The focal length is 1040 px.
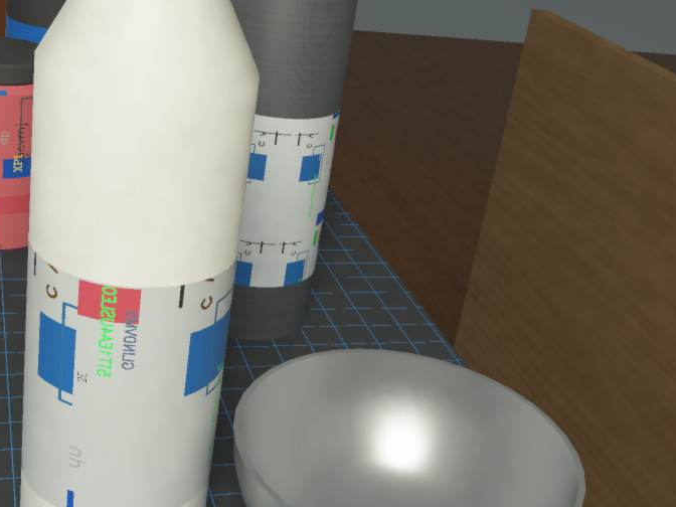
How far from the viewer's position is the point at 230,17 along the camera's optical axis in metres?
0.394

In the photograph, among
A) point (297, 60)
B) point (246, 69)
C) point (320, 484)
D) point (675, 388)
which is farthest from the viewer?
point (675, 388)

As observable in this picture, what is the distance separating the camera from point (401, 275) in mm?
2828

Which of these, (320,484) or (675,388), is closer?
(320,484)

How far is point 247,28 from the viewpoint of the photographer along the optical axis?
60.5cm

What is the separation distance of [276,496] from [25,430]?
0.117 m

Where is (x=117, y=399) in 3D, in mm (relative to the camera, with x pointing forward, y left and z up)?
(422, 90, -60)

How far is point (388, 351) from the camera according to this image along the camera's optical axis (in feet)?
1.829

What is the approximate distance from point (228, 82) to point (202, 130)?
0.020m

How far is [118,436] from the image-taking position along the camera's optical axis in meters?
0.430

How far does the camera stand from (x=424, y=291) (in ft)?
9.050

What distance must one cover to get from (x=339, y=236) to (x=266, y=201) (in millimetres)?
225

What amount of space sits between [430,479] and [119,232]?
0.805 ft

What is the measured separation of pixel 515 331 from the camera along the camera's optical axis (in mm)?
1206

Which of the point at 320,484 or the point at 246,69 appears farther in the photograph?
the point at 320,484

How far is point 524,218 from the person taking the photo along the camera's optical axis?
118.8 cm

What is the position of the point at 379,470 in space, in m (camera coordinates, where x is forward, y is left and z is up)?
(0.556, -0.022, -0.116)

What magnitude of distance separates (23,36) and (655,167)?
0.571 meters

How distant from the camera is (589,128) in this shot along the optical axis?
3.497 feet

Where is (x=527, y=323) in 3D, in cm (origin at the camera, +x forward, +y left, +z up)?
(118.1, -21.5, -7.9)

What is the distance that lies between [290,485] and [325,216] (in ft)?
1.320

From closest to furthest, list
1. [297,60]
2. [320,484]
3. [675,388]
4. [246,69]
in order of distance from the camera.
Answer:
[246,69]
[320,484]
[297,60]
[675,388]
